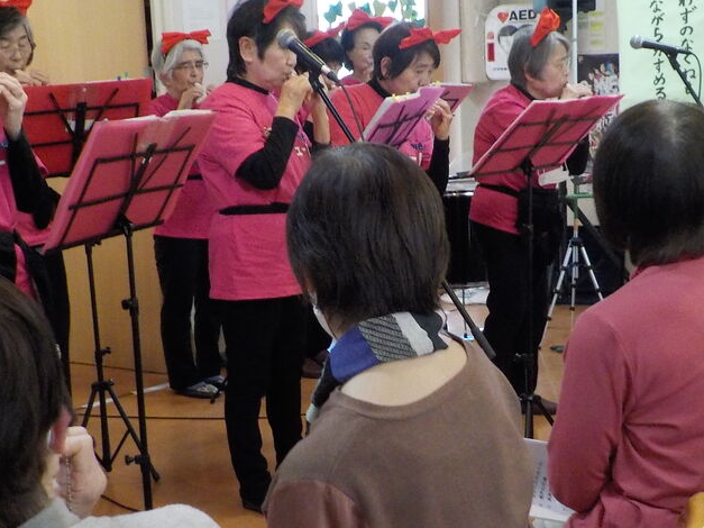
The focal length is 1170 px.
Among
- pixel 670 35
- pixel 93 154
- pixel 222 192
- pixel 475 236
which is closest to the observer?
pixel 93 154

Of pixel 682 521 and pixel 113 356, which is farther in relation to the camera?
pixel 113 356

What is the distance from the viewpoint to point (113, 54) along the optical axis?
17.8ft

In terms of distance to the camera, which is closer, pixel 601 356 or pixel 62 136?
pixel 601 356

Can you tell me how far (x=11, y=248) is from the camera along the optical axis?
2723mm

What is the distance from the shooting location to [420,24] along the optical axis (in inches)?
274

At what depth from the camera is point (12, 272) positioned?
2.72 metres

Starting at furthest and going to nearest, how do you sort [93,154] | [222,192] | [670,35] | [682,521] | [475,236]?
[670,35] → [475,236] → [222,192] → [93,154] → [682,521]

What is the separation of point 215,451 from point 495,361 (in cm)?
103

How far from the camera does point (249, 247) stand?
3140mm

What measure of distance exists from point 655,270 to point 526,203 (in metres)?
2.08

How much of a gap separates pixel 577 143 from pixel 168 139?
4.96 ft

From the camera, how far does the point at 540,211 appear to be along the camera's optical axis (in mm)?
3838

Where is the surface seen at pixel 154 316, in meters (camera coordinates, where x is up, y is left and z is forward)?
(-0.23, 0.88, 5.21)

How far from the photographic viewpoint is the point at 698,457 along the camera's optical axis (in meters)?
1.65

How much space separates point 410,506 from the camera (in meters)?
1.25

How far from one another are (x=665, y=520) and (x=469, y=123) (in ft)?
19.5

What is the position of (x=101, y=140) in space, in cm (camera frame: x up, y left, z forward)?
(28, 57, 268)

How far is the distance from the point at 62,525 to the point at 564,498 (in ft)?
3.53

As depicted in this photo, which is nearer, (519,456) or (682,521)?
(519,456)

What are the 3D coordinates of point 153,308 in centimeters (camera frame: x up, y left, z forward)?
(-20, 88, 519)

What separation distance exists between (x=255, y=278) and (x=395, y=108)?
643 mm

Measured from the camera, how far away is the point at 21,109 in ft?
8.95
